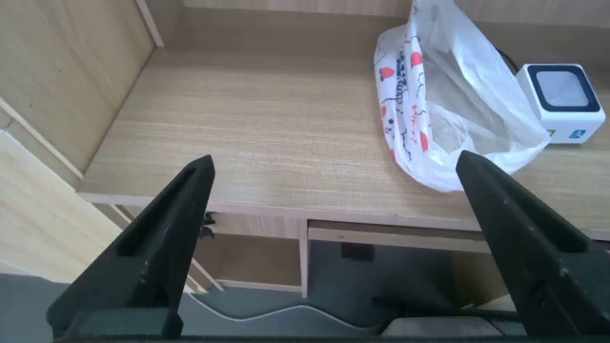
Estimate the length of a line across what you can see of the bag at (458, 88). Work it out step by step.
Real span ≈ 21.6 cm
Edge pixels: (385, 132), (504, 62)
Apparent span = √((504 - 385)² + (132 - 62)²) = 138 px
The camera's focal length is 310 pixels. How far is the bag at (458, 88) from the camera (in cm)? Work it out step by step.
Distance from the camera = focal length · real span / apparent span = 310 · 21.6 / 138 = 48.5 cm
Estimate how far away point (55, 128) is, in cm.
40.1
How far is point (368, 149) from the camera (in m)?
0.475
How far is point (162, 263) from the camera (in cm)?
8.6
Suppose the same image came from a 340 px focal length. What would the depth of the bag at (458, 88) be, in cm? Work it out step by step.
Distance from the camera = focal length · real span / apparent span = 340 · 21.6 / 138 = 53.2 cm
